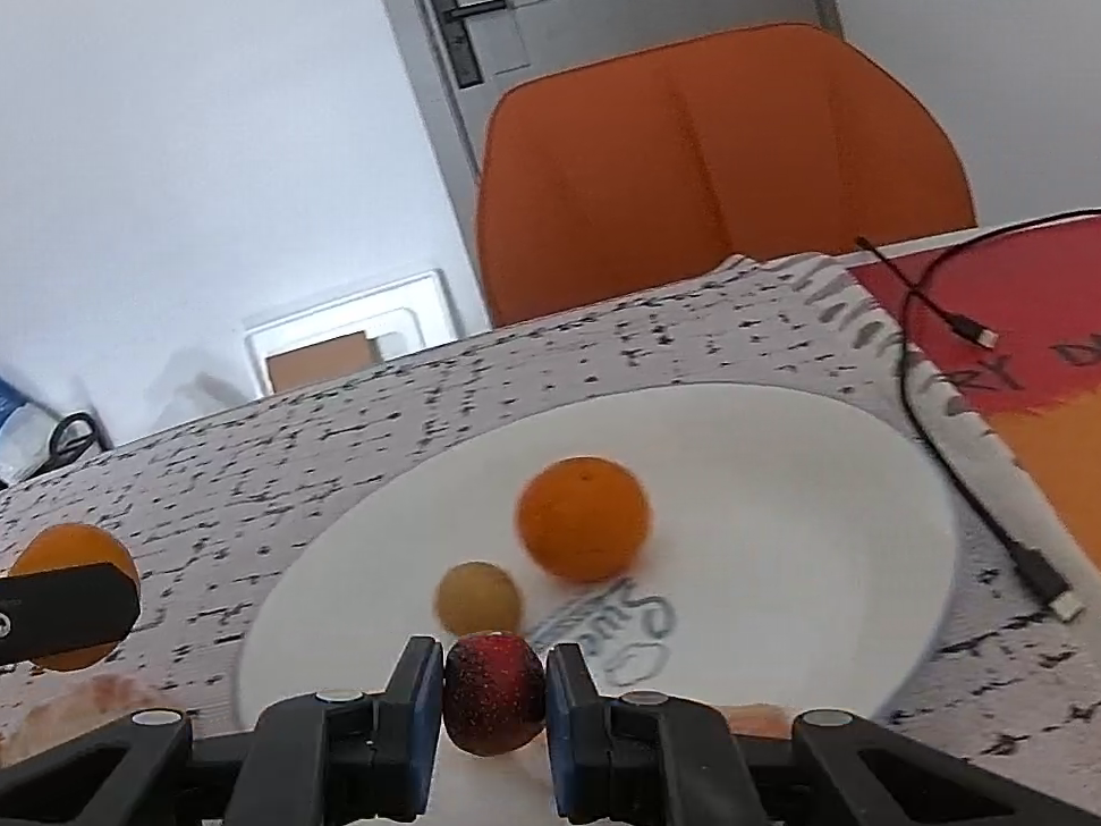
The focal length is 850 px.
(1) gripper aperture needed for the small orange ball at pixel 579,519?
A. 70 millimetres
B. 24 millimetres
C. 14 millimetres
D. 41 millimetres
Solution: D
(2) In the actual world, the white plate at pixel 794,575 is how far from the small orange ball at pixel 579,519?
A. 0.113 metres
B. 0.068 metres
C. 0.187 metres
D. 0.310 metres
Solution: B
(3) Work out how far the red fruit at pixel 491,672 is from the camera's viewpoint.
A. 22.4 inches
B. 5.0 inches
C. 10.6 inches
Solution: B
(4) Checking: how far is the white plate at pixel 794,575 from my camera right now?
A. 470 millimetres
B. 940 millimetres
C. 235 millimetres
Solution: C
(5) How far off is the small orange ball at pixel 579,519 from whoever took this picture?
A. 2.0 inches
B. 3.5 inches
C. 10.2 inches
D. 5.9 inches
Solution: C
